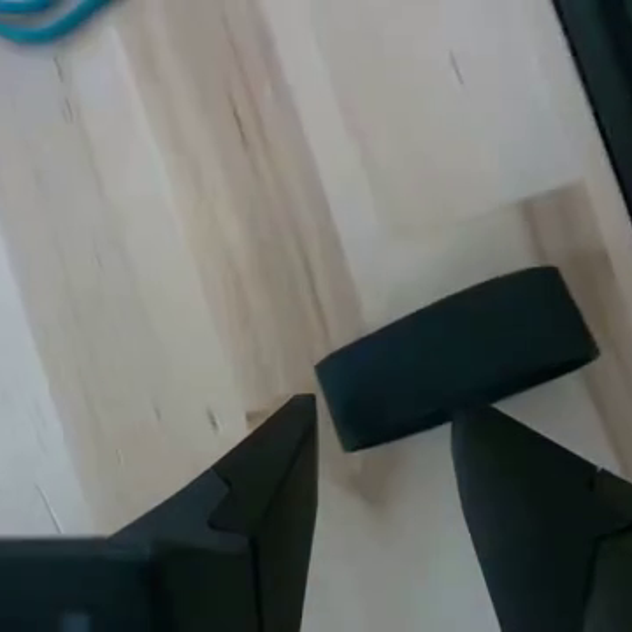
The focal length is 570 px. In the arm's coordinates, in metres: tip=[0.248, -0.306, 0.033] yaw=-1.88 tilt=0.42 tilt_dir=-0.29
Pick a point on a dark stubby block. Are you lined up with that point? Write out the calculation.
Dark stubby block: at (453, 357)
Spot straight below the gripper: (385, 417)
Error right in the picture ≈ 0.013 m
Error up in the picture ≈ 0.012 m
Picture right, in the arm's axes = (cos(yaw), sin(yaw)) = (cos(-1.88), sin(-1.88)) = (-0.304, -0.953)
Picture up, in the arm's axes = (-sin(yaw), cos(yaw)) = (0.953, -0.304)
Move = error right * picture right + error up * picture up = 0.013 * (-0.304, -0.953) + 0.012 * (0.953, -0.304) = (0.007, -0.016) m
New position = tip + move = (0.248, -0.306) + (0.007, -0.016) = (0.255, -0.322) m
Length of the move = sqrt(0.007^2 + (-0.016)^2) = 0.017 m
Lined up (within 0.02 m)? 0.017 < 0.02, so yes
